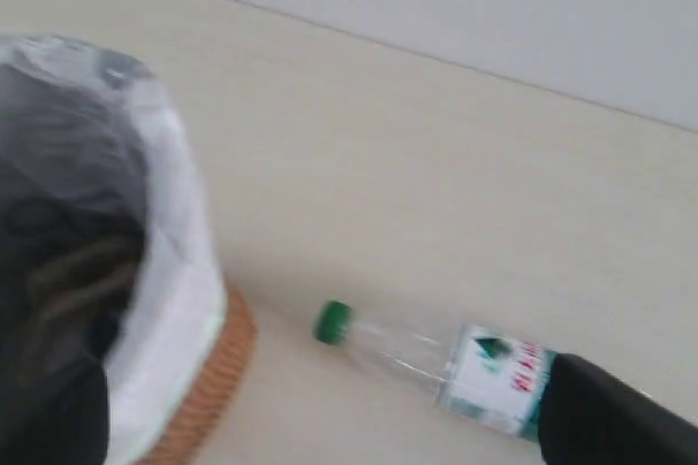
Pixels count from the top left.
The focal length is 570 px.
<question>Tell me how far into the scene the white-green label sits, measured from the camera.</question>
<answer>37 cm</answer>
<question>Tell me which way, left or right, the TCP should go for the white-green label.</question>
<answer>right</answer>
